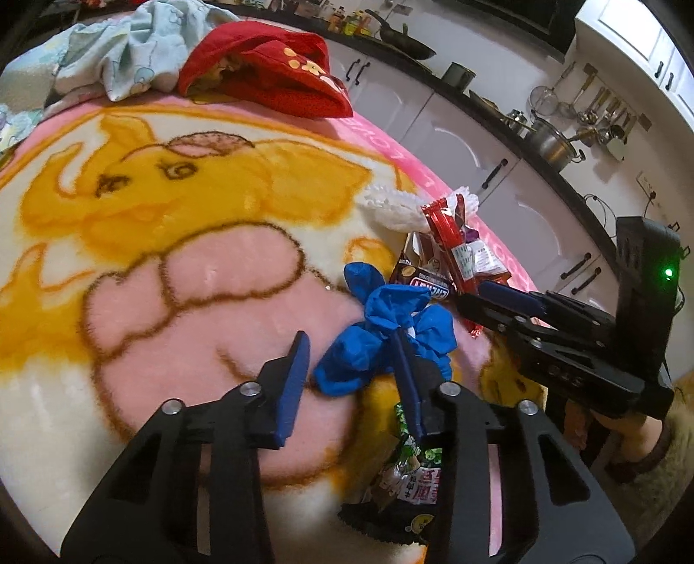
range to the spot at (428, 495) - 3.3 inches.
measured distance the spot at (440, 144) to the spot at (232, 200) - 34.3 inches.
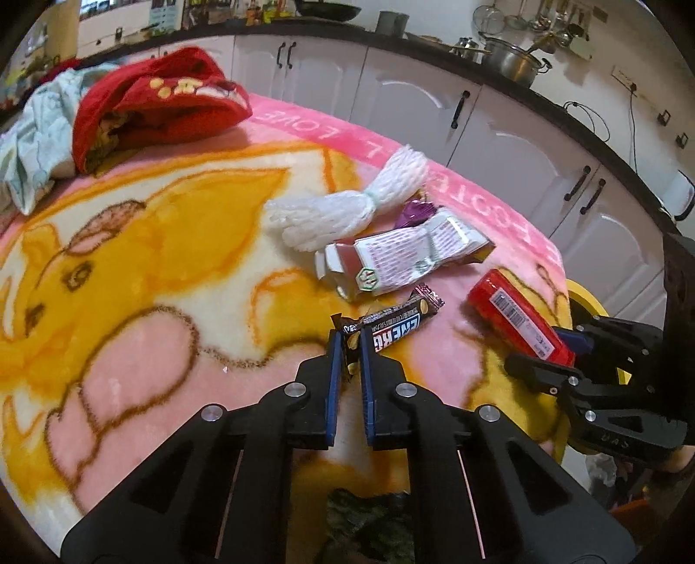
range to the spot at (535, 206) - 24.3 inches.
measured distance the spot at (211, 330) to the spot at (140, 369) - 1.9 inches.
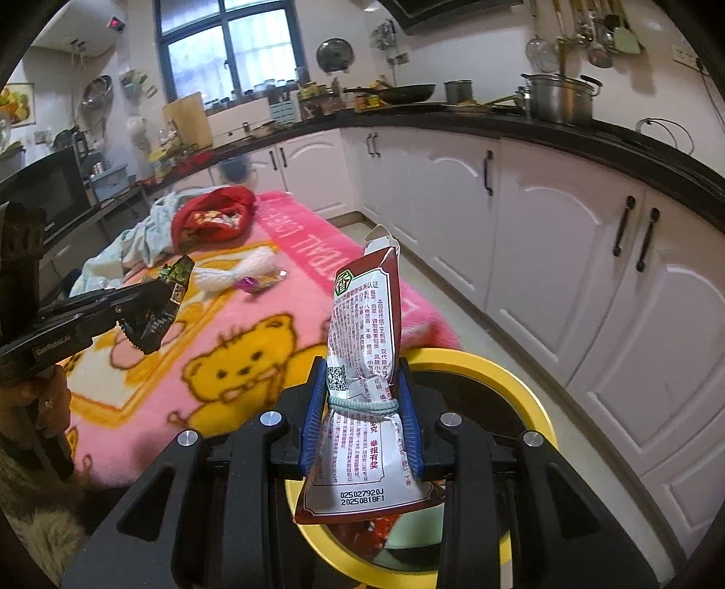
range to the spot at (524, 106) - 28.7 inches.
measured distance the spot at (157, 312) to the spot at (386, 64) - 89.9 inches.
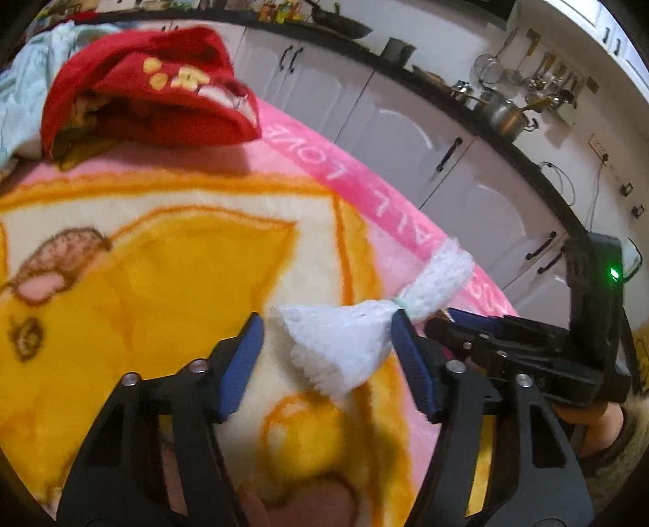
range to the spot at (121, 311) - 3.8 inches.
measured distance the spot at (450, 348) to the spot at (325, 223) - 5.6 inches.
